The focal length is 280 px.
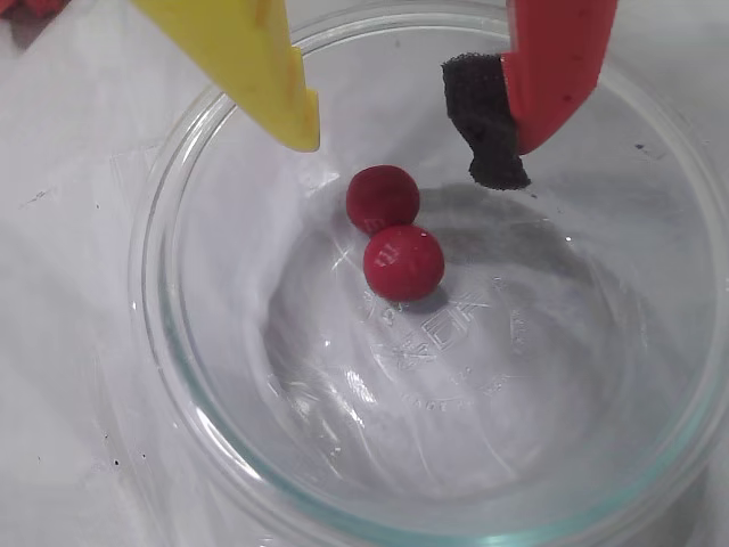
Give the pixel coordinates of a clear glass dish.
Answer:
[172,343]

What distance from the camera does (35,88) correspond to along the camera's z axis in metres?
0.154
